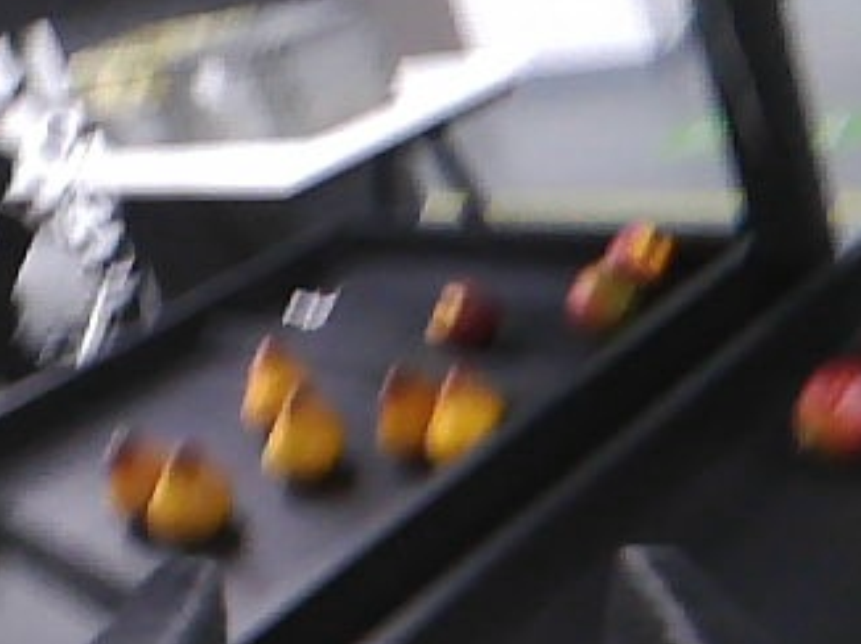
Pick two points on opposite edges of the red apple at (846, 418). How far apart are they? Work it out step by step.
Physical size ≈ 8.1 cm
Edges: (846, 360), (846, 457)
Size in pixels = 457 − 360 = 97 px
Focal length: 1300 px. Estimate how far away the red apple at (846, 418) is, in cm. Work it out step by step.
Depth = focal length × physical size ÷ size in pixels = 1300 × 8.1 ÷ 97 = 108.6 cm
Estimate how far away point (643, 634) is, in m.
0.11
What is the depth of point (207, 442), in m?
1.44
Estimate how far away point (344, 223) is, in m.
1.84
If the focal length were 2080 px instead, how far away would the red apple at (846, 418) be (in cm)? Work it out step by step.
Depth = focal length × physical size ÷ size in pixels = 2080 × 8.1 ÷ 97 = 173.7 cm
